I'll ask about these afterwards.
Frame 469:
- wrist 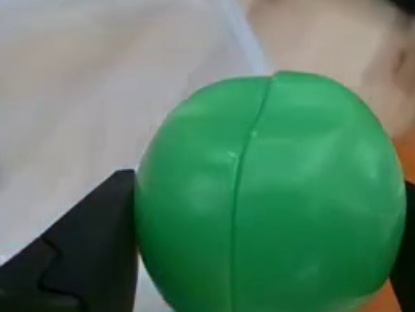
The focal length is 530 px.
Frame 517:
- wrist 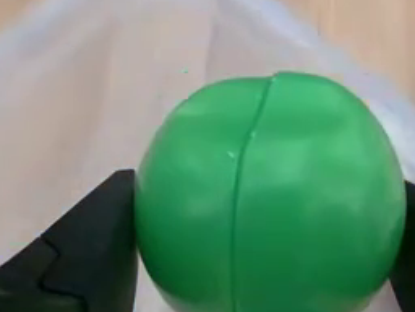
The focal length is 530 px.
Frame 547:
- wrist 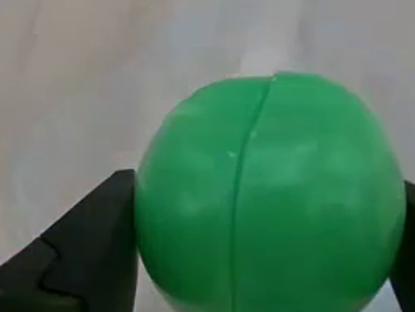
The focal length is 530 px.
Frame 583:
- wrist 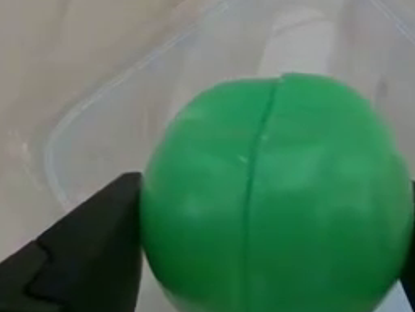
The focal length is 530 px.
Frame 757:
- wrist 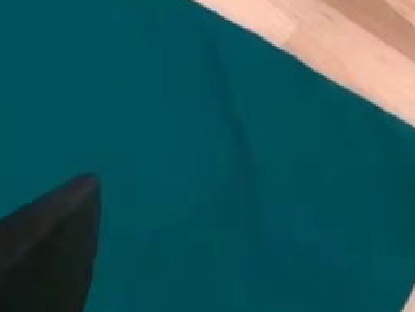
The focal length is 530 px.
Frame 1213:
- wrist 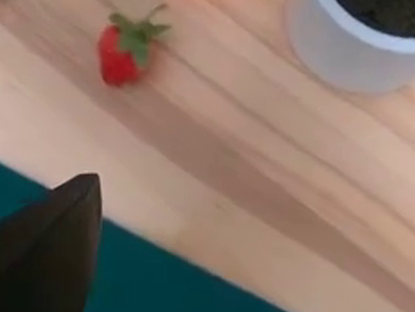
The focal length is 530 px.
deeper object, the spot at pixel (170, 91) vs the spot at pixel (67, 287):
The spot at pixel (170, 91)
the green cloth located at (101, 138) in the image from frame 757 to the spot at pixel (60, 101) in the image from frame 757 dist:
3.2 cm
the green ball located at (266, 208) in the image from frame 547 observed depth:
7.7 cm
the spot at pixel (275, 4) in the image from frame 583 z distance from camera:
17.3 cm
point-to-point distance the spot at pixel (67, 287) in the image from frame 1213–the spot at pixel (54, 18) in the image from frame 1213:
25.6 cm
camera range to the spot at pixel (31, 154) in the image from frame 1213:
30.1 cm
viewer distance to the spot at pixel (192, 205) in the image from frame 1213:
29.6 cm
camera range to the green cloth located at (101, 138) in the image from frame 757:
29.2 cm
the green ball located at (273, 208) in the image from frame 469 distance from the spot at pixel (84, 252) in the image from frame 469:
2.7 cm
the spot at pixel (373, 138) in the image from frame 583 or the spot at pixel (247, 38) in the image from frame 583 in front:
The spot at pixel (373, 138) in the image from frame 583
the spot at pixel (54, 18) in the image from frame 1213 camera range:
31.3 cm
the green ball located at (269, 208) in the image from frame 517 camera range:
7.7 cm
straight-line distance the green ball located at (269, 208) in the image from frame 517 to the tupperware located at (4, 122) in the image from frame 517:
18.3 cm
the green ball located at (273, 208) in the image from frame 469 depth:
7.8 cm
